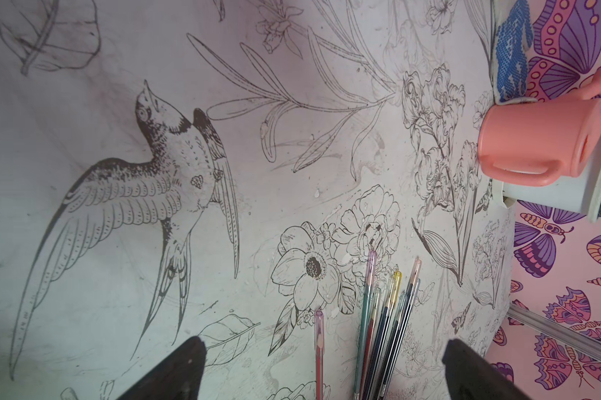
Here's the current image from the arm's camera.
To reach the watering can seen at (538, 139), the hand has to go right.
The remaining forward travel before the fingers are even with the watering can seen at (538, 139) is 27.6 centimetres.
